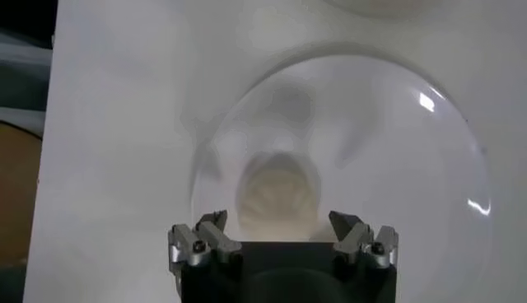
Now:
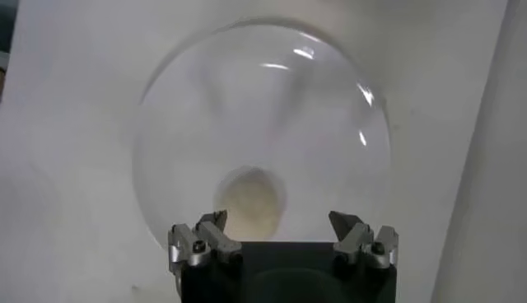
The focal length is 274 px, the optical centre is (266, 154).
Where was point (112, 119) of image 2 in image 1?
[167, 183]
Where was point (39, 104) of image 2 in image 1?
[85, 176]
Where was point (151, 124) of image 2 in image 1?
[213, 185]
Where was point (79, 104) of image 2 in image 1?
[128, 170]
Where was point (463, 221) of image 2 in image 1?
out of view
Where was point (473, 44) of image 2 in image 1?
out of view
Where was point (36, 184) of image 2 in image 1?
[88, 269]
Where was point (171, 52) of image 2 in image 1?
[225, 98]
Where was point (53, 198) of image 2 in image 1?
[108, 283]
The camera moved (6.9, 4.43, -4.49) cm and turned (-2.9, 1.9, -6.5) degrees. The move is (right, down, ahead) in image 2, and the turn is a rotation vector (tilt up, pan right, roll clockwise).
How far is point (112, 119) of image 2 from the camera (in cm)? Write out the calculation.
Same point in image 1: (167, 183)
Lens distortion: small
With the camera's turn undone = (167, 183) rotated by (2.9, -1.9, 6.5) degrees = (155, 157)
Disparity in x = 155 - 112 = 43 px
Pixels from centre = 155 - 266 = -111 px
Depth = (focal length * move right - pixels from centre * move ahead) / disparity = (274 * 6.9 - (-111) * (-4.49)) / 43 = (1890.6 - 498.39) / 43 = 1392.21 / 43 = 32.4 cm
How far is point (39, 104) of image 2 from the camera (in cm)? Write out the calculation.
Same point in image 1: (85, 176)
Lens distortion: small
With the camera's turn undone = (85, 176) rotated by (2.9, -1.9, 6.5) degrees = (71, 141)
Disparity in y = 141 - 104 = 37 px
Pixels from centre = 141 - 154 = -13 px
Depth = (focal length * move down - pixels from centre * move ahead) / disparity = (274 * 4.43 - (-13) * (-4.49)) / 37 = (1213.82 - 58.37) / 37 = 1155.45 / 37 = 31.2 cm
